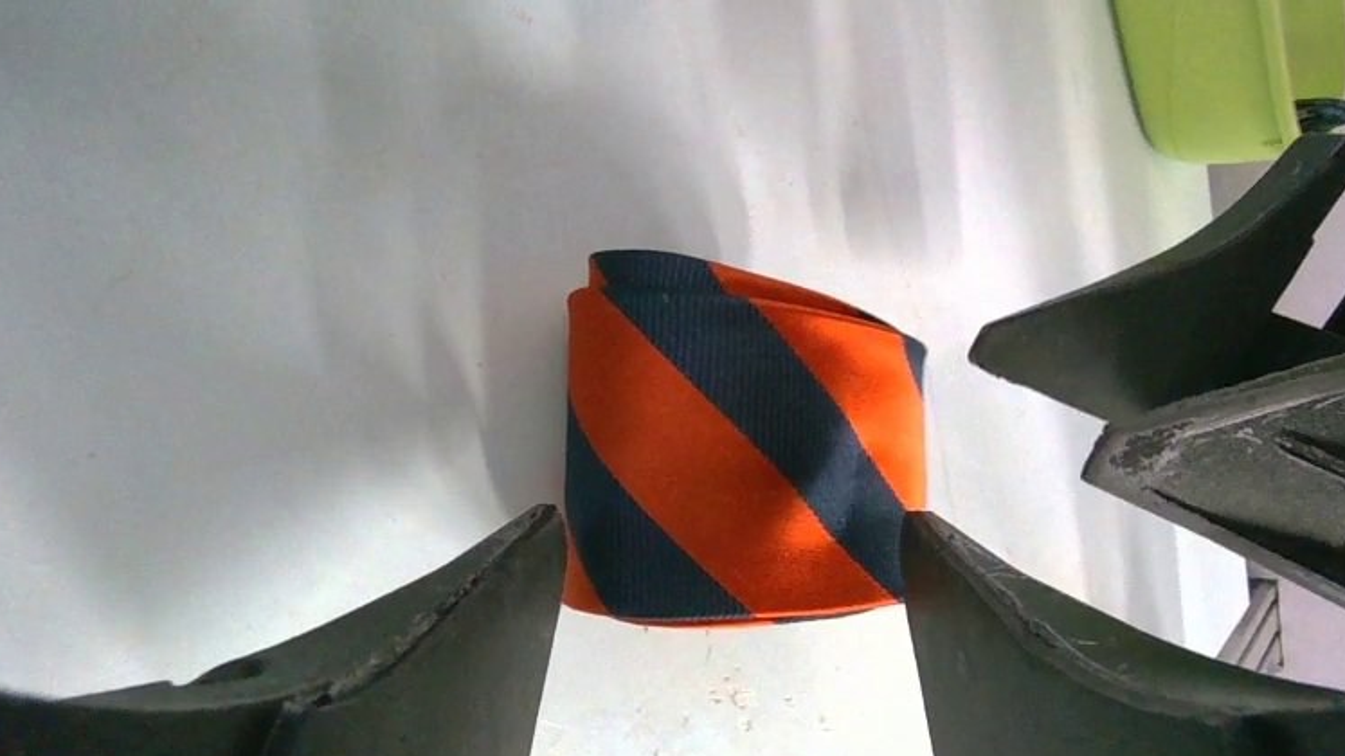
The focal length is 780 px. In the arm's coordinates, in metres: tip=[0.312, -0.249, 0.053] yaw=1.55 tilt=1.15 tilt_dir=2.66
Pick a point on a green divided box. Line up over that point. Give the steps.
Green divided box: pixel (1230, 58)
Spot straight below the gripper: (727, 525)
Offset right in the picture ≈ 0.359 m
Offset up in the picture ≈ 0.237 m
Picture right, in the arm's axes = (cos(yaw), sin(yaw)) = (cos(1.55), sin(1.55)) = (0.021, 1.000)
Picture up, in the arm's axes = (-sin(yaw), cos(yaw)) = (-1.000, 0.021)
Move = offset right × picture right + offset up × picture up = 0.359 × (0.021, 1.000) + 0.237 × (-1.000, 0.021) = (-0.229, 0.364) m
Target = tip + move = (0.312, -0.249) + (-0.229, 0.364) = (0.083, 0.115) m
Length of the move = √((-0.229)² + 0.364²) = 0.430 m
Lined up before moving (within 0.02 m)? 0.430 ≥ 0.02, so no
